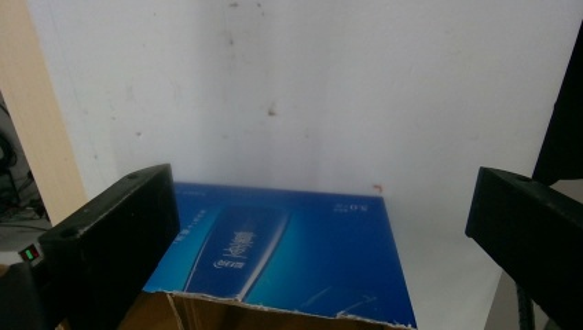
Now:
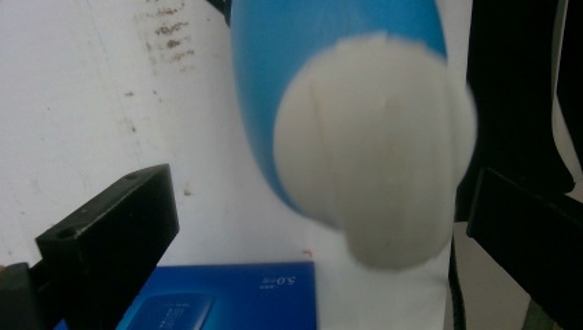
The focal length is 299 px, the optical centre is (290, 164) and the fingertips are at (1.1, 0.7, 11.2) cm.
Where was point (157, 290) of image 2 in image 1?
[233, 201]
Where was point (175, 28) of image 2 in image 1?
out of view
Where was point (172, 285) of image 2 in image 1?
[248, 198]
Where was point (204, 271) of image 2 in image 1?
[276, 193]
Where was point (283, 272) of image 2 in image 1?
[355, 201]
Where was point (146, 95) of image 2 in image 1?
[250, 7]
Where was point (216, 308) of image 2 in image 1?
[293, 223]
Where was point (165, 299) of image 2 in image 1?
[242, 210]
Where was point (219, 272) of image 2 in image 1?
[291, 196]
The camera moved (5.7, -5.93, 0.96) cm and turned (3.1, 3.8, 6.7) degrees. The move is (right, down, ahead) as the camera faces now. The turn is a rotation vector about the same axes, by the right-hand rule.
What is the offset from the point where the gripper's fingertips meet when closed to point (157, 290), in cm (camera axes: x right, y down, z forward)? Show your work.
Match in image 1: (233, 201)
Lens distortion: small
Without the rotation = (233, 201) rotated by (-3.1, -3.8, -6.7) degrees = (217, 226)
Shift in y = 226 - 290 = -64 px
Pixels from centre = 226 - 164 = 62 px
Depth = (focal length × move down - pixels from centre × move ahead) / shift = (299 × (-5.93) - 62 × 0.96) / (-64) = (-1773.07 - 59.52) / (-64) = -1832.59 / (-64) = 28.6 cm
Right of the camera ≈ -12.8 cm
Down from the camera ≈ 12.2 cm
From the fingertips = (right, down, depth) - fingertips = (-12.8, 12.2, 28.6) - (1.1, 0.7, 11.2) = (-13.9, 11.5, 17.4) cm
If I closed now, would that point be between the fingertips? no
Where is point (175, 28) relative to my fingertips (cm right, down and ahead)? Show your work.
Match in image 1: out of view, so can't triangulate
Depth ≈ 23.9 cm
Right of the camera ≈ -9.3 cm
Down from the camera ≈ -11.0 cm
From the fingertips = (right, down, depth) - fingertips = (-9.3, -11.0, 23.9) - (1.1, 0.7, 11.2) = (-10.4, -11.7, 12.7) cm
If I closed now, would that point be between the fingertips? no
